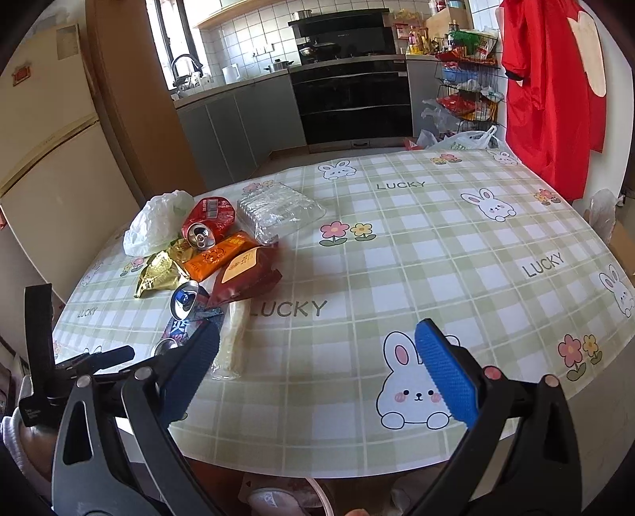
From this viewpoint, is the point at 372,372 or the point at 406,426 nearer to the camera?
the point at 406,426

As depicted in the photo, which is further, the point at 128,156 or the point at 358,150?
the point at 358,150

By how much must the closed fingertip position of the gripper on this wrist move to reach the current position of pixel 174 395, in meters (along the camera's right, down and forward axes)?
(-0.052, 0.014, -0.064)

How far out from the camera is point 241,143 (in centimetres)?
153.2

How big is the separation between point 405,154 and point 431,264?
14.13 inches

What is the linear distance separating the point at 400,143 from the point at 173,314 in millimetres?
2030

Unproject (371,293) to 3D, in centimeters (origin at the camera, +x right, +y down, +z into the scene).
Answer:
(5.8, 4.2, 25.8)

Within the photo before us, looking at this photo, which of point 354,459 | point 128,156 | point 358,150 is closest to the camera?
point 354,459

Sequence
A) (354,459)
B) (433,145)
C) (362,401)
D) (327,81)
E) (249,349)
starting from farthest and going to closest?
1. (327,81)
2. (433,145)
3. (249,349)
4. (362,401)
5. (354,459)

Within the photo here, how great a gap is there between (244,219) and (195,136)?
40.12 inches

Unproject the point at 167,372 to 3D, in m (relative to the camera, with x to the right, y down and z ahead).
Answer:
(-0.053, 0.042, 0.067)

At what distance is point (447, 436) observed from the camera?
133 mm

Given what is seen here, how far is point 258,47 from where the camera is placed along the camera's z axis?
175.9cm

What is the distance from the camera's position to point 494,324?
19.3 centimetres

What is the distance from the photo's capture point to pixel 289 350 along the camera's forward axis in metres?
0.226

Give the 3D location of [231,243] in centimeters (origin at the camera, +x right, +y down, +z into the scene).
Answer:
(-13.0, -1.6, 35.1)

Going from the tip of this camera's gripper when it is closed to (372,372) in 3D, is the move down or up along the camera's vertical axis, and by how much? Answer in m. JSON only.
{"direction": "down", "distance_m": 0.067}

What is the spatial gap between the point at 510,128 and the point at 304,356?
3.369 ft

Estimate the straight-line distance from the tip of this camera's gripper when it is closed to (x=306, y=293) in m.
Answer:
0.148

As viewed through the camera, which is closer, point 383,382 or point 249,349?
point 383,382

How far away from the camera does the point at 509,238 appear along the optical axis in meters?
0.267

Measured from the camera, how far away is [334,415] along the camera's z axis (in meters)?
0.171

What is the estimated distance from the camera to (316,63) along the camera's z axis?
144.2cm

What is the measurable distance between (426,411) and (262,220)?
0.318 meters

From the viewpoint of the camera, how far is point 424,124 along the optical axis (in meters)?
1.595

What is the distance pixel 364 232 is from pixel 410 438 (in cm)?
26.3

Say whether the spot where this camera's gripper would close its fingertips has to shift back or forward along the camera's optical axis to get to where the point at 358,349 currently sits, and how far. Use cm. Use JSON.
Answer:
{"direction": "forward", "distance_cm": 8.4}
